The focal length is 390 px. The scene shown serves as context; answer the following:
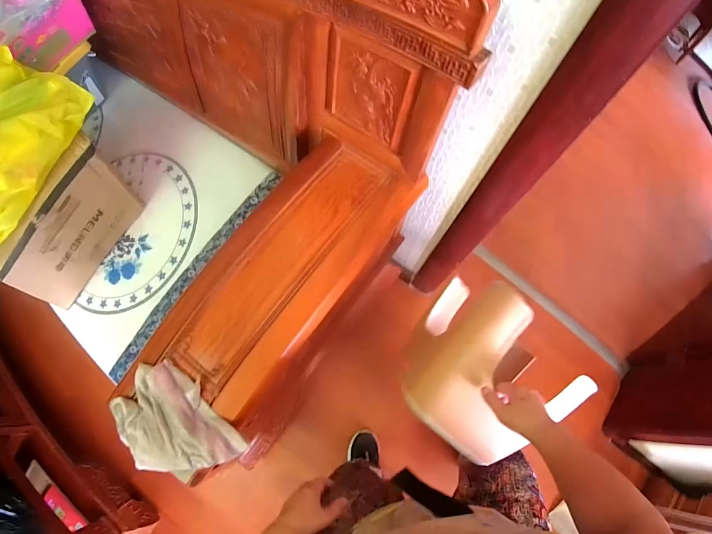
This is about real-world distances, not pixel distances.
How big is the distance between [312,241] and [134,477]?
104.2 cm

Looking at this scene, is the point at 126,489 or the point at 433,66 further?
the point at 126,489

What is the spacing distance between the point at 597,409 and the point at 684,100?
2.268 metres

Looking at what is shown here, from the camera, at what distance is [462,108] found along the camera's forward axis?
544mm

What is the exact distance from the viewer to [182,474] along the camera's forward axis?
1.519 feet

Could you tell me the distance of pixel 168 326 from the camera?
544 millimetres

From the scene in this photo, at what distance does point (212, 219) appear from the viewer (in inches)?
50.25

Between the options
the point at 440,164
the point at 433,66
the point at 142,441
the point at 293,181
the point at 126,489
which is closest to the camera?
the point at 433,66

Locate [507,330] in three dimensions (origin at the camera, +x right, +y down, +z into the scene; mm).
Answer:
(209, 86, 507)

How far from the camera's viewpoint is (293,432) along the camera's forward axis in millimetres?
1160

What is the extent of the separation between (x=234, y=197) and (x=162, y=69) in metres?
0.461

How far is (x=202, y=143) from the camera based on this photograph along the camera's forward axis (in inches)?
43.32

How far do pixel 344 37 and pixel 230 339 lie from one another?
0.444 m

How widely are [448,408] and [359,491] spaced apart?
0.205 meters

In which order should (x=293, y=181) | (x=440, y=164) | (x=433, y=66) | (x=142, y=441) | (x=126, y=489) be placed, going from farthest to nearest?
1. (x=126, y=489)
2. (x=440, y=164)
3. (x=293, y=181)
4. (x=142, y=441)
5. (x=433, y=66)

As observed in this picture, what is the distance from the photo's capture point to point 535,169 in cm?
53.0

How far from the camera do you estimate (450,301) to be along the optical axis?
2.587 ft

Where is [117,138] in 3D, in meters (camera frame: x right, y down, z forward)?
(-0.882, -0.488, 1.191)

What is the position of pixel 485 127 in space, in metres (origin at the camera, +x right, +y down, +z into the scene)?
(0.193, -0.216, 0.546)

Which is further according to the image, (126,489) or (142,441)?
(126,489)

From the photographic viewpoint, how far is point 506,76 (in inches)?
17.59

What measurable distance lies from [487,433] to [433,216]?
493mm

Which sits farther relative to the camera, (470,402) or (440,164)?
(440,164)
